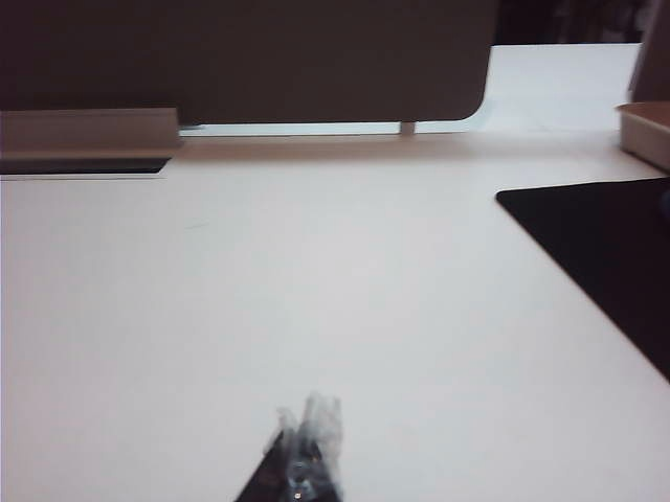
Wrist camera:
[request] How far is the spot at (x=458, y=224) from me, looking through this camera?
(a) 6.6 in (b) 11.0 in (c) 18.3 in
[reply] (c) 18.3 in
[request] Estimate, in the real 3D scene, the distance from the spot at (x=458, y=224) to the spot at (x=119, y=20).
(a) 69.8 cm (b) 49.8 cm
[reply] (b) 49.8 cm
